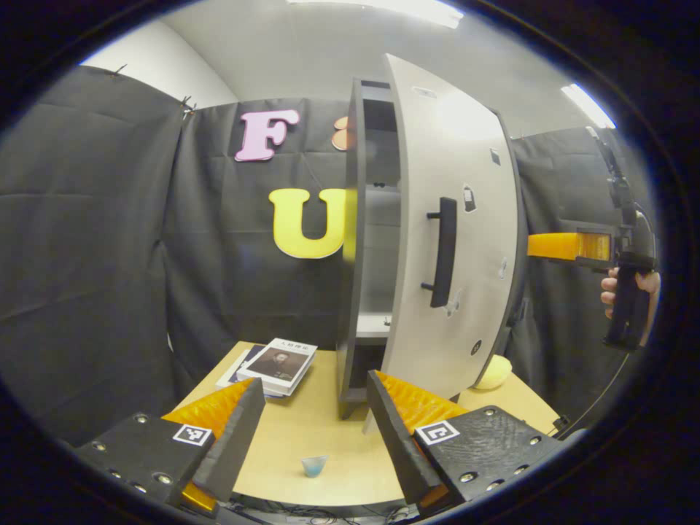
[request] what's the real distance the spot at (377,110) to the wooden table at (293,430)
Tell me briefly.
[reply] They're about 100.6 cm apart.
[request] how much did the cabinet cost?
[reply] i can't tell the cabinet's price from the photo.
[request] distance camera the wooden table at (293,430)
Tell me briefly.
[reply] Approximately 45.9 cm.
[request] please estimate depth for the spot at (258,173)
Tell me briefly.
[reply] Around 89.1 cm.
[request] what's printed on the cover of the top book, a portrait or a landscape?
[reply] portrait
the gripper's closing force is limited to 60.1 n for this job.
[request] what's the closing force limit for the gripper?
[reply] the gripper's closing force limit is 60.1 n.
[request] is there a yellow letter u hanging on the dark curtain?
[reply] yes, a yellow u is hanging on the dark curtain.
